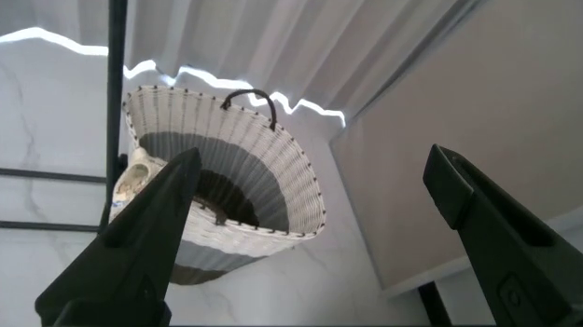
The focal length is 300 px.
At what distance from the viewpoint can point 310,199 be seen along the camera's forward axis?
2.556ft

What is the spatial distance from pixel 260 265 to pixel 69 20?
1.17m

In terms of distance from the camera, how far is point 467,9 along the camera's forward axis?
122.2cm

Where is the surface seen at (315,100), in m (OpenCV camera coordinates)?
(0.136, -0.360, 1.705)

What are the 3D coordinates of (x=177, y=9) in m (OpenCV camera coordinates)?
(-0.427, -0.578, 1.116)

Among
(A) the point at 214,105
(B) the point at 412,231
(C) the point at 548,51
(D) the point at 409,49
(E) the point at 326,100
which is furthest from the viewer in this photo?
(E) the point at 326,100

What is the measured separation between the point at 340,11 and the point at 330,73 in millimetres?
334

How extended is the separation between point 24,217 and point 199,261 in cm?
50.5

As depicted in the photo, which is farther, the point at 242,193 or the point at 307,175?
the point at 242,193

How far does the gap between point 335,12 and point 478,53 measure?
587mm

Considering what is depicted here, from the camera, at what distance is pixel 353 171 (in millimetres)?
1452

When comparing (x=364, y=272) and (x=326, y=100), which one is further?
(x=326, y=100)

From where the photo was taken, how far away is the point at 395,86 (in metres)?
1.37

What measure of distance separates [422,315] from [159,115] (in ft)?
4.15

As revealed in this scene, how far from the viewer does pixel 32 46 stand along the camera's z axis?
110.5cm

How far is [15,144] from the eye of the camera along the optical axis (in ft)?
2.94

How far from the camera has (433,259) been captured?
3.536 feet

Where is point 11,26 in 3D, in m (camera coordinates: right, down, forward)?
(-1.017, -0.498, 1.074)

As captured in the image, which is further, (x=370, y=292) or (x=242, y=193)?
(x=370, y=292)

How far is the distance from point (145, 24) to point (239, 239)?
967 millimetres

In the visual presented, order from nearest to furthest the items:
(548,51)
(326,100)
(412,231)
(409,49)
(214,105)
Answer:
(214,105) → (548,51) → (412,231) → (409,49) → (326,100)

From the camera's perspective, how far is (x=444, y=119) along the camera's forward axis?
1147mm

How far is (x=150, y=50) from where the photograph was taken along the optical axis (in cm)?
124.5
